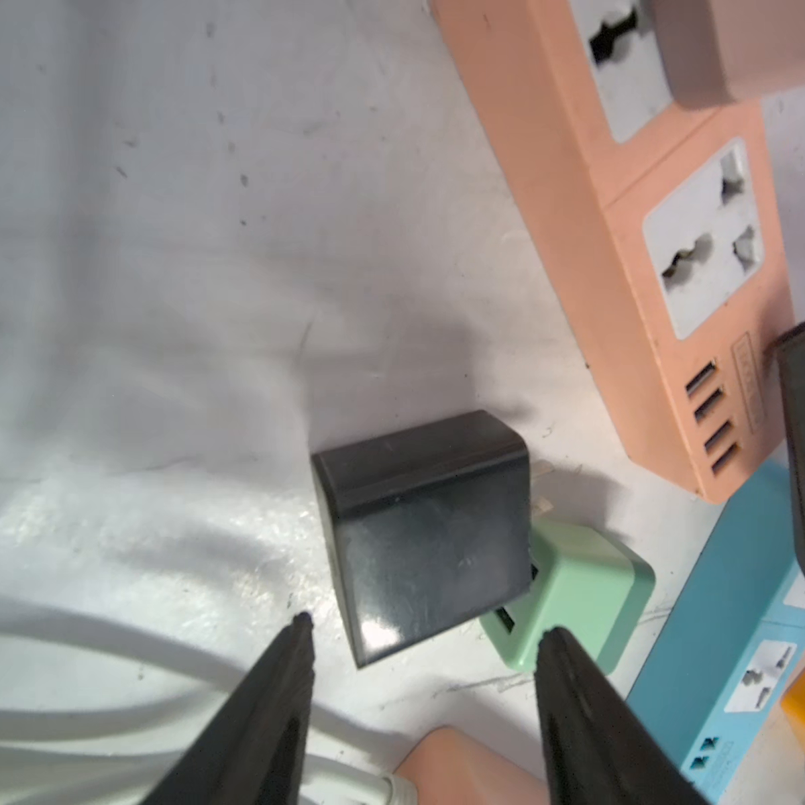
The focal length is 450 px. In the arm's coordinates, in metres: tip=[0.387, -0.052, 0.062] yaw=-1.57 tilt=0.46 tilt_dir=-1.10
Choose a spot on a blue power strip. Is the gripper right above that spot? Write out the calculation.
Blue power strip: pixel (735, 635)
Spot straight below the gripper: (406, 601)
Gap right in the image ≈ 0.144 m
Gap up in the image ≈ -0.064 m
Image right, in the arm's axes = (cos(yaw), sin(yaw)) = (cos(-1.57), sin(-1.57)) = (0.001, -1.000)
Image up, in the arm's axes = (-sin(yaw), cos(yaw)) = (1.000, 0.001)
Move = gap right × image right + gap up × image up = 0.144 × (0.001, -1.000) + (-0.064) × (1.000, 0.001) = (-0.064, -0.144) m
Target = tip + move = (0.387, -0.052) + (-0.064, -0.144) = (0.323, -0.196) m
Distance to move = √((-0.064)² + (-0.144)²) = 0.158 m
Lined up (within 0.02 m)? 0.158 ≥ 0.02, so no
